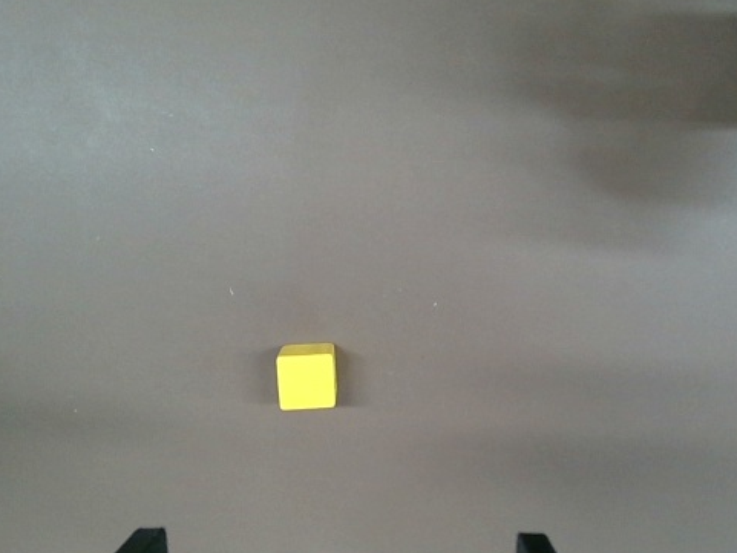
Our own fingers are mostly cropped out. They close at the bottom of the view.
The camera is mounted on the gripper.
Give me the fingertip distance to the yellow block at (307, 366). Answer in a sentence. The straight-line distance between the gripper tips and the yellow block at (307, 366) is 14.2in.
